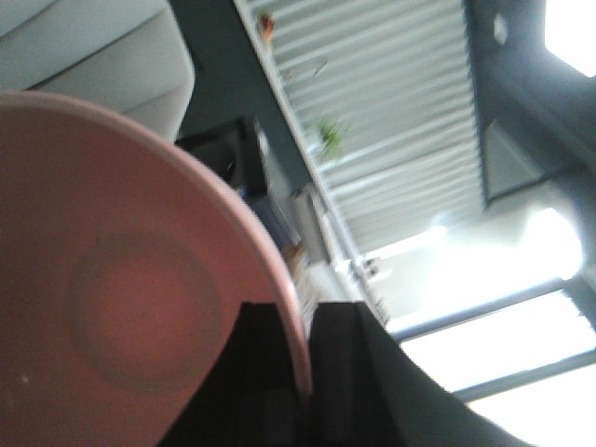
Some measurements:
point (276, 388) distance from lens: 8.1 cm.
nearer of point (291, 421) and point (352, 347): Point (291, 421).
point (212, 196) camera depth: 10.0 cm.
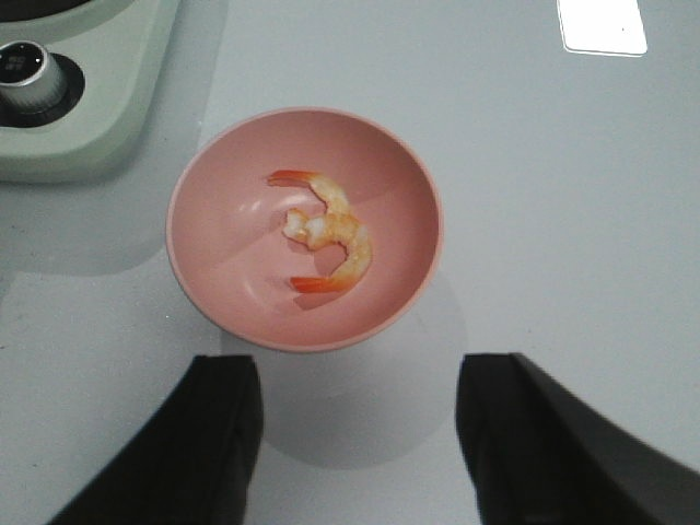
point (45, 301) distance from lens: 30.5 cm.
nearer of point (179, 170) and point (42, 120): Point (42, 120).
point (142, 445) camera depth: 8.5 cm.
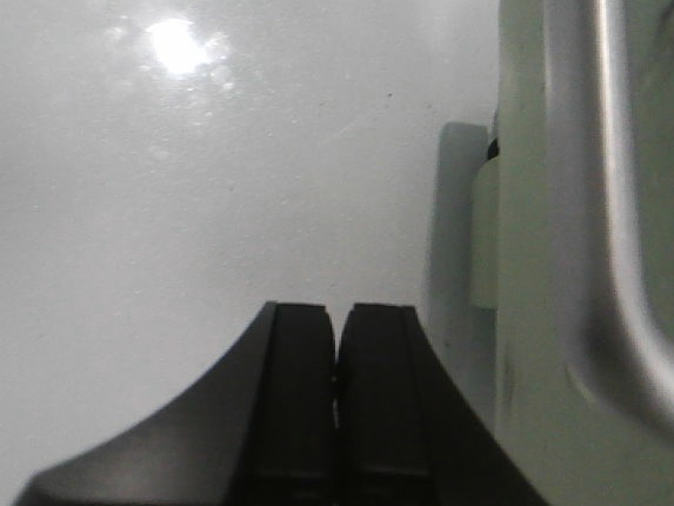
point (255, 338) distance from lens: 10.0 cm.
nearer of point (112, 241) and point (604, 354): Point (604, 354).
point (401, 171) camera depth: 34.9 cm.
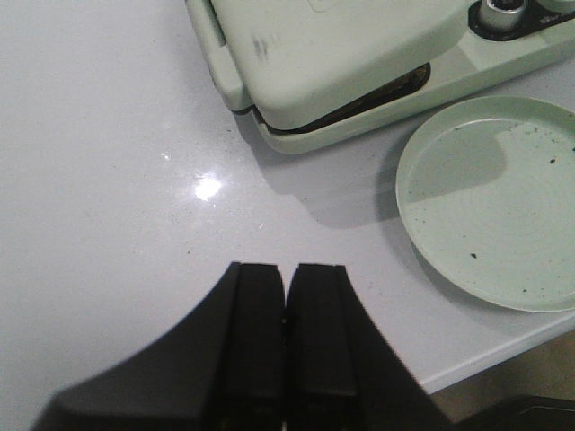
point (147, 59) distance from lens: 47.5 cm.
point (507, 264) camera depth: 33.7 cm.
